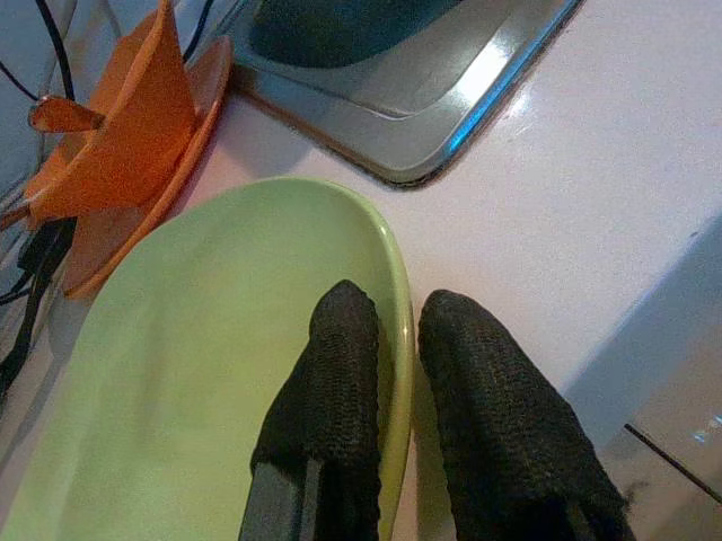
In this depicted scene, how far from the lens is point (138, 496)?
0.578ft

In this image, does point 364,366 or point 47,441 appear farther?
point 47,441

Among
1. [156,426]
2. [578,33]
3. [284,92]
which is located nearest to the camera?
[578,33]

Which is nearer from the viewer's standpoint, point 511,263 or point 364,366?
point 364,366

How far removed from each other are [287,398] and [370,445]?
0.050 feet

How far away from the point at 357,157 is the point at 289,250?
44mm

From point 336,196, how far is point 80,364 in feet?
0.56

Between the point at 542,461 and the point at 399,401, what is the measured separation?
36 millimetres

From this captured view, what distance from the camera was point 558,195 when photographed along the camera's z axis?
0.12 meters

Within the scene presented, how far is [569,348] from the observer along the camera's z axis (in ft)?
0.32

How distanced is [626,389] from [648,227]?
3.6cm

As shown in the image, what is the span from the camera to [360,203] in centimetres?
14.0

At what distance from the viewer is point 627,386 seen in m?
0.10

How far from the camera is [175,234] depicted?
219 mm

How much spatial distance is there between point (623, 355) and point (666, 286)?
0.055ft

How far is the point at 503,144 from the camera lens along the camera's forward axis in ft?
0.43

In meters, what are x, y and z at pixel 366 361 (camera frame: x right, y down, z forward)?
(0.000, 0.014, 0.075)

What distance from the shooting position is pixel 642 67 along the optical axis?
11.5cm

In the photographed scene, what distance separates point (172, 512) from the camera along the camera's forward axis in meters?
0.16

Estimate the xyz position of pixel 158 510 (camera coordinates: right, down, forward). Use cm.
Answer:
(-7.4, 8.5, 16.4)

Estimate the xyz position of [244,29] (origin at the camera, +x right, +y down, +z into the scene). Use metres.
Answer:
(-0.101, -0.205, 0.384)

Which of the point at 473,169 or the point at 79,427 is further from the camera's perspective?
the point at 79,427

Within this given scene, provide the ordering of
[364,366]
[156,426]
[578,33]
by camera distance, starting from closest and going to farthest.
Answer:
[364,366] → [578,33] → [156,426]
